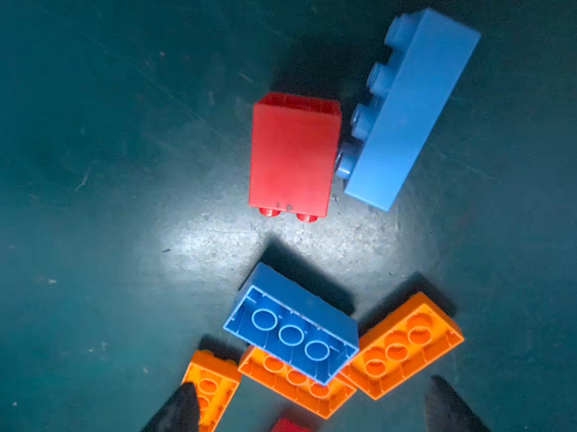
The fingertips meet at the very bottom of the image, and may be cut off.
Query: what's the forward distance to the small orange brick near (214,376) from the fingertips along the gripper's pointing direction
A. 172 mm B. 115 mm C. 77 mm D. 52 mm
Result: C. 77 mm
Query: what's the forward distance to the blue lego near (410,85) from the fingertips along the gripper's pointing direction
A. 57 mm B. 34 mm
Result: A. 57 mm
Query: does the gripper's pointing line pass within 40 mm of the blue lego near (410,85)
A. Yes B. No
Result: B. No
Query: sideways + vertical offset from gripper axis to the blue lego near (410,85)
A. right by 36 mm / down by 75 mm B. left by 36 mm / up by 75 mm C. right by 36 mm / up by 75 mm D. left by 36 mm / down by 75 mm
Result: C. right by 36 mm / up by 75 mm
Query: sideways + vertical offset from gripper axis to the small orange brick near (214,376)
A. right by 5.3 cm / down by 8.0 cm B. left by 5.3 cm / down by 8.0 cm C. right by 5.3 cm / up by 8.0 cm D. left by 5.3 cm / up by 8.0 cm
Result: B. left by 5.3 cm / down by 8.0 cm
